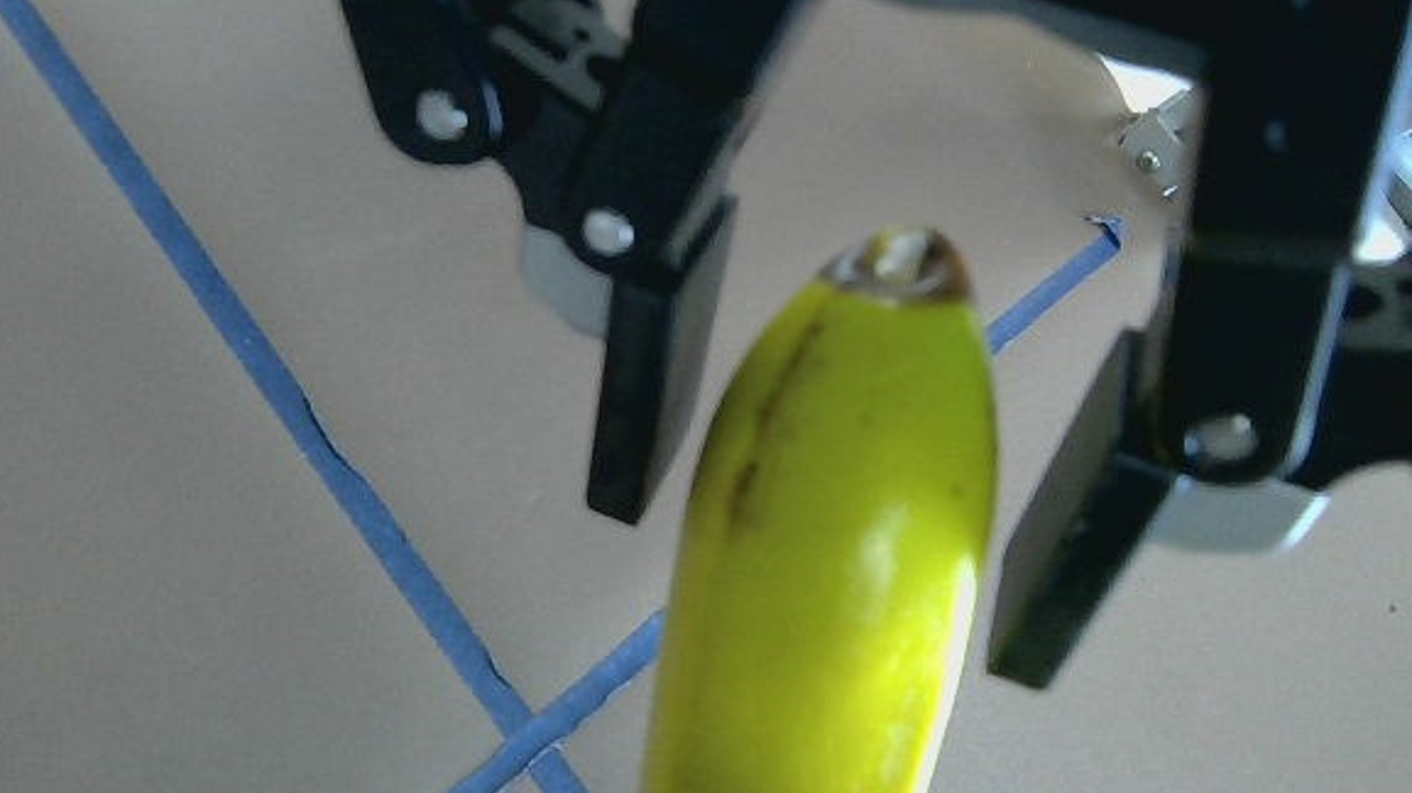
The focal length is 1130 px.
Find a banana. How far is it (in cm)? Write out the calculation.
Position in the image: (838, 520)
Opposite edges: (677, 569), (970, 627)
Apparent size = √((970 - 677)² + (627 - 569)²) = 299 px
Actual size ≈ 3.2 cm
Distance = focal length · actual size / apparent size = 1130 · 3.2 / 299 = 12.1 cm
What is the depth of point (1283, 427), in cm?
10.4
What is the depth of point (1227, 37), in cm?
9.0
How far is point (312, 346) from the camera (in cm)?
32.1
